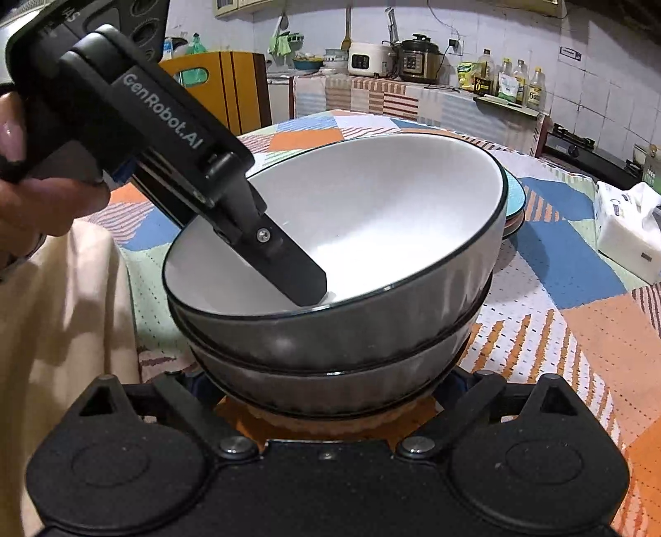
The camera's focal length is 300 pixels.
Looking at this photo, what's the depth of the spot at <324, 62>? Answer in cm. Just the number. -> 155.7
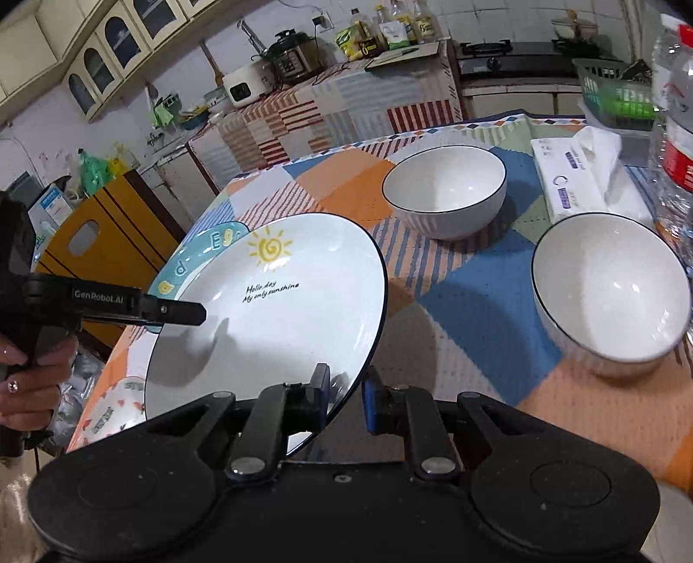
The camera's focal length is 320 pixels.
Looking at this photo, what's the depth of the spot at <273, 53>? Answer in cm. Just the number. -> 116.8
